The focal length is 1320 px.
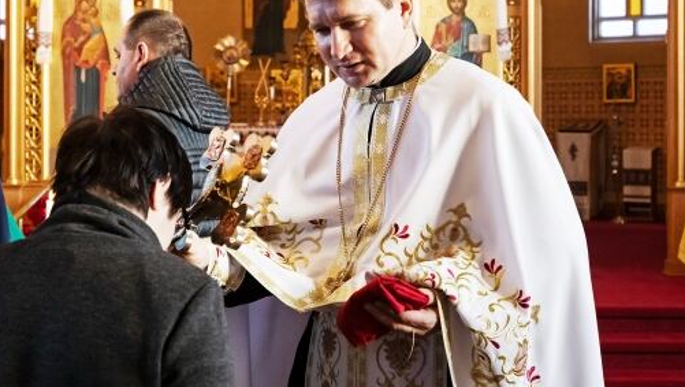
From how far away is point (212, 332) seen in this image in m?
1.89

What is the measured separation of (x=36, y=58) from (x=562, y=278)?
27.0 feet

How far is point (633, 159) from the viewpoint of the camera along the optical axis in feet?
50.0

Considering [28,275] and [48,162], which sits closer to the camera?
[28,275]

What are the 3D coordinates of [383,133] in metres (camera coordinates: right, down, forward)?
(0.10, -0.14, 3.11)

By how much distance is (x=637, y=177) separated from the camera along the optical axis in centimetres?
1514

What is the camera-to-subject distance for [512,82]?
33.1 ft

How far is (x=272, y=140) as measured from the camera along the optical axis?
3.18 metres

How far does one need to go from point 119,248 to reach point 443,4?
8.45 metres

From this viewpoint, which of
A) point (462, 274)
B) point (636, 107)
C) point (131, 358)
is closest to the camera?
point (131, 358)

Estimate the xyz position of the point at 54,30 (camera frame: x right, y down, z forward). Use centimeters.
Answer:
(-228, -129, 1058)

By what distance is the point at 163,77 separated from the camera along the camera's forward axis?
3.71m

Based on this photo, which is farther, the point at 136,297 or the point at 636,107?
the point at 636,107

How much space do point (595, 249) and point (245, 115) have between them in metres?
5.76

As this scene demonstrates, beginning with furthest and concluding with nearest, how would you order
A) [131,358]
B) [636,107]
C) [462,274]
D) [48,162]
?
[636,107], [48,162], [462,274], [131,358]

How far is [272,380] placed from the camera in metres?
3.32

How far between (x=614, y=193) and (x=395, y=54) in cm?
1298

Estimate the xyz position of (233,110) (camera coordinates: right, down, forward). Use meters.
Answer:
(-1.38, -1.05, 16.77)

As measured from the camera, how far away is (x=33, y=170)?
415 inches

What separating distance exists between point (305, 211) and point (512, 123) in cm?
56

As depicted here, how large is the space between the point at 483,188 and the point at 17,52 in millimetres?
8253

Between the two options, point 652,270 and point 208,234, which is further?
point 652,270

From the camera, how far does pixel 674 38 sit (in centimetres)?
1010
